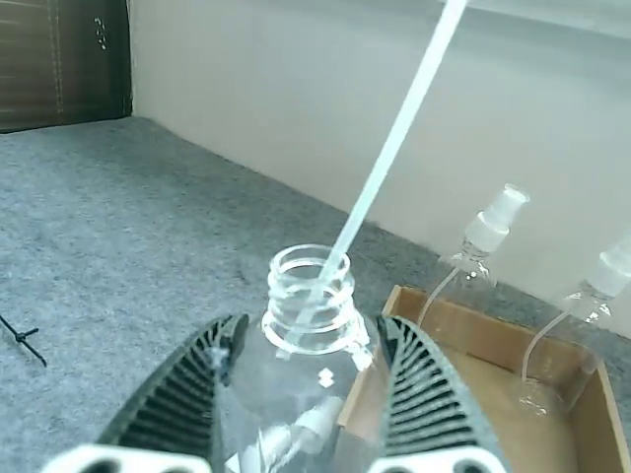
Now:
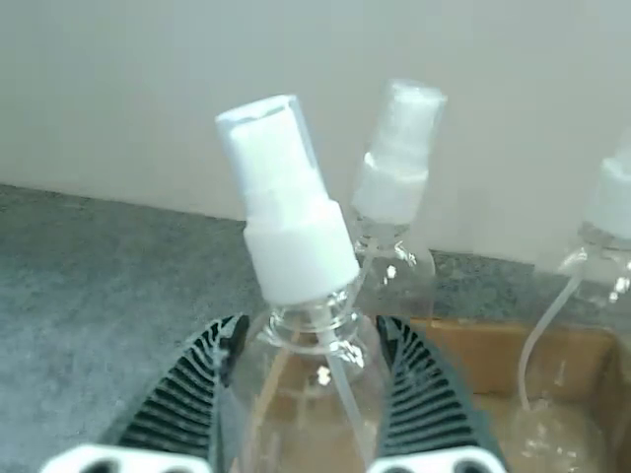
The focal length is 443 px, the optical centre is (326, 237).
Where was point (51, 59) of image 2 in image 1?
[254, 65]
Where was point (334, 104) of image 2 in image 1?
[449, 157]
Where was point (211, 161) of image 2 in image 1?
[345, 167]
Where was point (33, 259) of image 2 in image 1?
[212, 201]
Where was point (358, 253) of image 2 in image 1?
[458, 259]
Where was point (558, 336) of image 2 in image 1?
[553, 340]
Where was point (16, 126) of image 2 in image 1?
[207, 100]
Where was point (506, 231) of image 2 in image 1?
[543, 277]
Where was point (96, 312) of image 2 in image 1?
[259, 249]
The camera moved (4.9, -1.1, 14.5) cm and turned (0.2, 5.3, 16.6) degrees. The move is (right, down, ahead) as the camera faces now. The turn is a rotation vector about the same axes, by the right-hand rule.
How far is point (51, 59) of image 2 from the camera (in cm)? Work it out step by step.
Match in image 1: (254, 65)
Lens distortion: small
With the camera's turn undone = (254, 65) rotated by (-0.2, -5.3, -16.6) degrees = (164, 97)
Disparity in x = 164 - 51 = 113 px
Pixels from centre = 164 - 326 = -162 px
Depth = (focal length × move right - pixels from centre × move ahead) / disparity = (443 × 4.9 - (-162) × 14.5) / 113 = (2170.7 - (-2349)) / 113 = 4519.7 / 113 = 40.0 cm
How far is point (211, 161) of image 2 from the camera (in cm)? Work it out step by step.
Match in image 1: (345, 167)
Lens distortion: small
With the camera's turn undone = (345, 167) rotated by (-0.2, -5.3, -16.6) degrees = (284, 172)
Disparity in x = 284 - 211 = 73 px
Pixels from centre = 284 - 326 = -42 px
Depth = (focal length × move right - pixels from centre × move ahead) / disparity = (443 × 4.9 - (-42) × 14.5) / 73 = (2170.7 - (-609)) / 73 = 2779.7 / 73 = 38.1 cm
